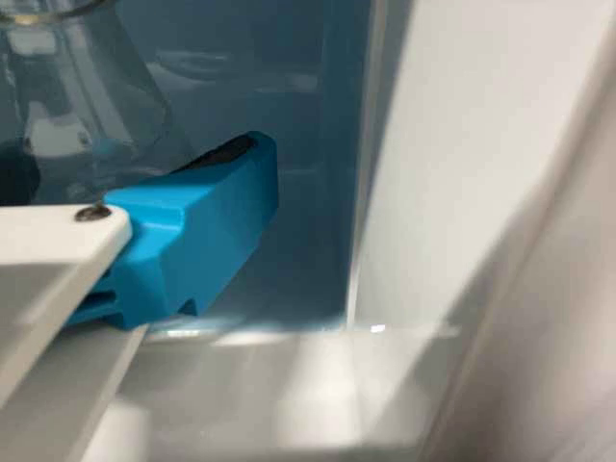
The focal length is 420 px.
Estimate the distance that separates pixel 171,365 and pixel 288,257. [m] About 0.079 metres apart.
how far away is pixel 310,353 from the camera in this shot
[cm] Depth: 18.5 centimetres.
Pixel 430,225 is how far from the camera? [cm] 7.6 centimetres or so.
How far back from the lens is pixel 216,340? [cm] Roughly 19.1 centimetres.
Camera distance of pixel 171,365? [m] Around 0.183 metres.
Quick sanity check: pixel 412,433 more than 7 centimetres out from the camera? yep
